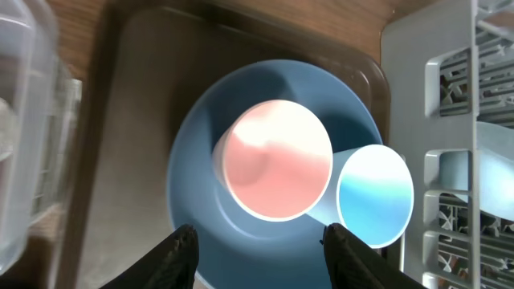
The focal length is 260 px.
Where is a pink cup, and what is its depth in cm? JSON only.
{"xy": [263, 132], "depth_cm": 20.9}
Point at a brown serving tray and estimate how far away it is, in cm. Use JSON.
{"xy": [226, 38], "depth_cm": 24.5}
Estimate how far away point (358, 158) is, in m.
0.199
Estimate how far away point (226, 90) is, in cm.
20.0
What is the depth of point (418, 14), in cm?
29.3
